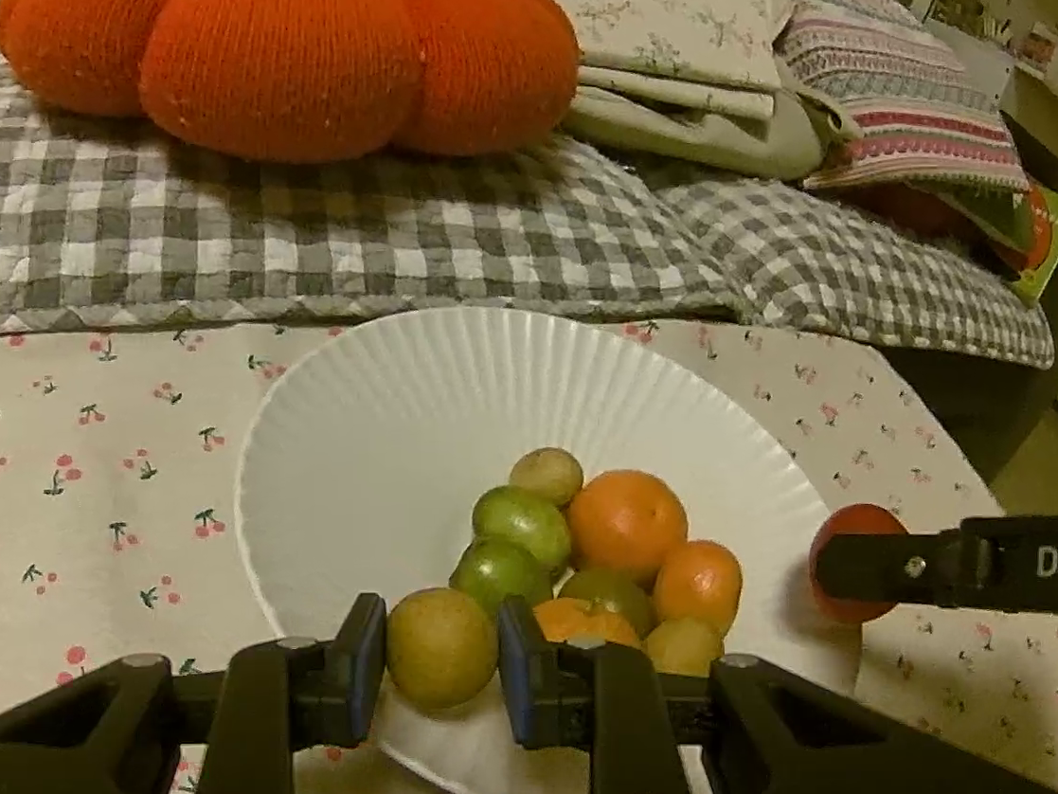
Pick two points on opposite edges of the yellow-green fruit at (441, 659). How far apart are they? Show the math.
True size ~ 2.6 cm
Endpoints: (441, 588), (441, 710)
Size in pixels = 710 - 588 = 122 px
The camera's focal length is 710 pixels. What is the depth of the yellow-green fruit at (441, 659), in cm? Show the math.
Depth = focal length * true size / size in pixels = 710 * 2.6 / 122 = 15.1 cm
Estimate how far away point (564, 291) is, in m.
0.353
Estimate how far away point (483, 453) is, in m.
0.266
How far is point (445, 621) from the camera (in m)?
0.145
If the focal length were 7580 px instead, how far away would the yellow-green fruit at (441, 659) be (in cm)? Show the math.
Depth = focal length * true size / size in pixels = 7580 * 2.6 / 122 = 161.5 cm
